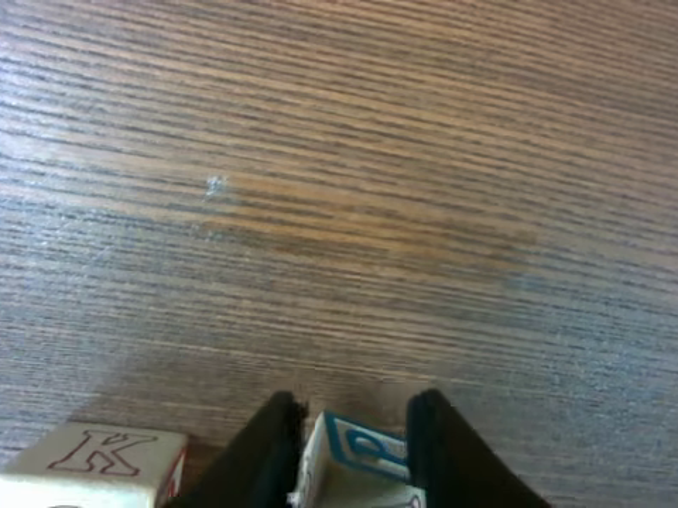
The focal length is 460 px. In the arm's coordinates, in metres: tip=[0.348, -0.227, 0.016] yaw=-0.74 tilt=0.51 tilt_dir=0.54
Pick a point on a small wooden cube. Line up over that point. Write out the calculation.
Small wooden cube: pixel (363, 455)
Going straight down, the gripper lands at: (341, 384)
Error right in the image ≈ 0.002 m
Error up in the image ≈ -0.010 m
Image right, in the arm's axes = (cos(yaw), sin(yaw)) = (cos(-0.74), sin(-0.74)) = (0.738, -0.674)
Image up, in the arm's axes = (-sin(yaw), cos(yaw)) = (0.674, 0.738)
Move = error right * image right + error up * image up = 0.002 * (0.738, -0.674) + (-0.010) * (0.674, 0.738) = (-0.005, -0.009) m
Target = tip + move = (0.348, -0.227) + (-0.005, -0.009) = (0.343, -0.236) m
Length of the move = sqrt((-0.005)^2 + (-0.009)^2) = 0.010 m
Lined up before moving (within 0.02 m)? 0.010 < 0.02, so yes
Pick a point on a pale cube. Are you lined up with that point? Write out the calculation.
Pale cube: pixel (93, 459)
Going straight down, the gripper lands at: (341, 384)
Error right in the image ≈ -0.054 m
Error up in the image ≈ -0.009 m
Image right, in the arm's axes = (cos(yaw), sin(yaw)) = (cos(-0.74), sin(-0.74)) = (0.738, -0.674)
Image up, in the arm's axes = (-sin(yaw), cos(yaw)) = (0.674, 0.738)
Move = error right * image right + error up * image up = -0.054 * (0.738, -0.674) + (-0.009) * (0.674, 0.738) = (-0.046, 0.030) m
Target = tip + move = (0.348, -0.227) + (-0.046, 0.030) = (0.302, -0.197) m
Length of the move = sqrt((-0.046)^2 + 0.030^2) = 0.055 m
Lined up (within 0.02 m)? 0.055 >= 0.02, so no
